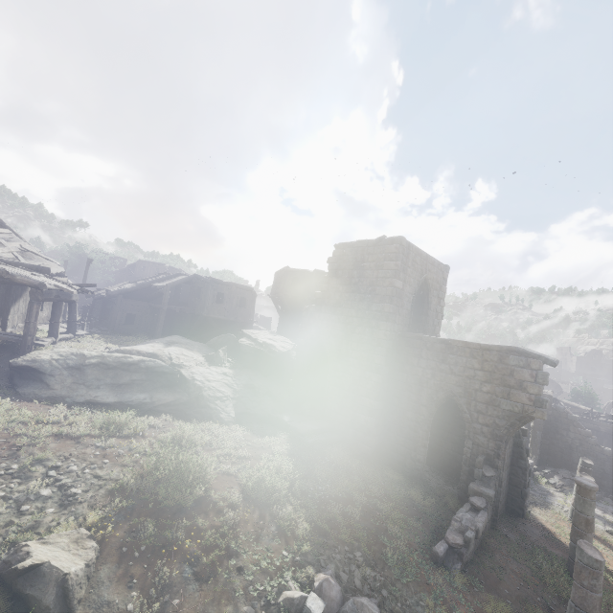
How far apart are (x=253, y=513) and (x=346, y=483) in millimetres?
3918

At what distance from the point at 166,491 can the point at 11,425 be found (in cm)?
516

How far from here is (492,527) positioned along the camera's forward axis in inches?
444

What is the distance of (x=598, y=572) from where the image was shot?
23.4ft

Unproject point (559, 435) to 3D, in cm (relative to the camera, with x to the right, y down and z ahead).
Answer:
(1849, 940, 2238)

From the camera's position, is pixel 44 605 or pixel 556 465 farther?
pixel 556 465

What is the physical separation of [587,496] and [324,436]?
9.47m

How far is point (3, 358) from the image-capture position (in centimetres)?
1316

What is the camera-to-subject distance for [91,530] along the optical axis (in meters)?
6.56

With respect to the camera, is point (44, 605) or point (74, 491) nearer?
point (44, 605)

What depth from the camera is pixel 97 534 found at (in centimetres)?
644

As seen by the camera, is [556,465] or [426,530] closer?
[426,530]

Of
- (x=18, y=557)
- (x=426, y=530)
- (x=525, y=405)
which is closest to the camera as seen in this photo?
(x=18, y=557)

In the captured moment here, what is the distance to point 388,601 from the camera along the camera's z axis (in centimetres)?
714

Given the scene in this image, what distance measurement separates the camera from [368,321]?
1528 cm

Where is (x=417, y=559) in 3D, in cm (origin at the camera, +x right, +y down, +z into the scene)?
(300, 688, 832)

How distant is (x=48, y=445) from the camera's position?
27.5ft

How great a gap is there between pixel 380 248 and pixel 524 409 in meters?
8.98

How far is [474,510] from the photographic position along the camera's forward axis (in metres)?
10.5

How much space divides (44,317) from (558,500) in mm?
32428

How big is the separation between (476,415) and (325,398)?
7.10 meters

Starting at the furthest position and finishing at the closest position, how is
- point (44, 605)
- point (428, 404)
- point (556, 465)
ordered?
point (556, 465), point (428, 404), point (44, 605)

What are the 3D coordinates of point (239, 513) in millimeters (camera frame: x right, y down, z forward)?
(-1703, 5304, 7840)
